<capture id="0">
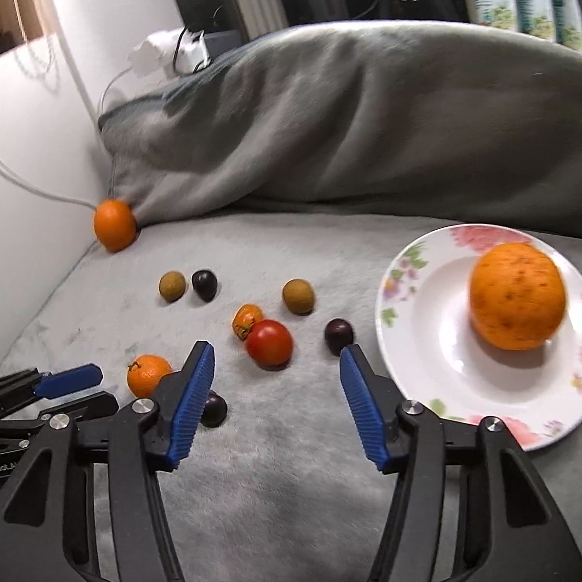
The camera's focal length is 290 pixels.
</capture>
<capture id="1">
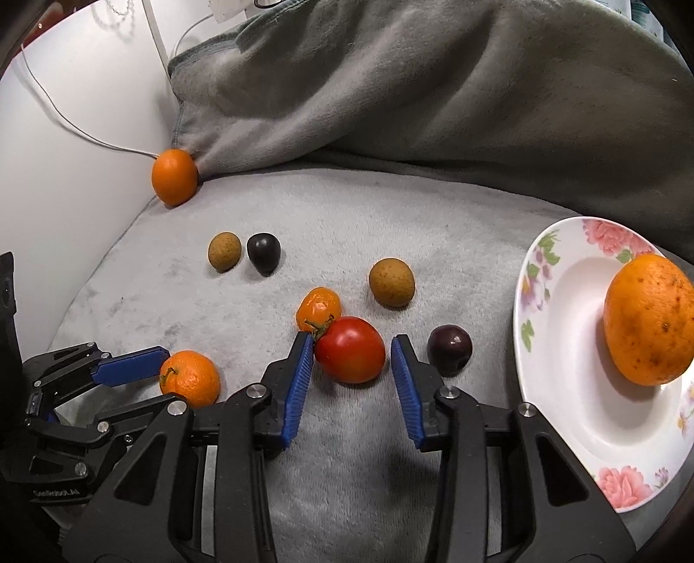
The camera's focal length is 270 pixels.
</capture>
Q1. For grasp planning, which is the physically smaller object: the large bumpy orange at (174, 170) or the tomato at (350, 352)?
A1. The tomato.

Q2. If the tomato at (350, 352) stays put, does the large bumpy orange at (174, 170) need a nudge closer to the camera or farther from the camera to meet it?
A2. Closer.

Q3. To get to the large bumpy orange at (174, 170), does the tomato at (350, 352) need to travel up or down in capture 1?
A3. Up.

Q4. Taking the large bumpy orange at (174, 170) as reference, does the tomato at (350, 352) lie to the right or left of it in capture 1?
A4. Right.

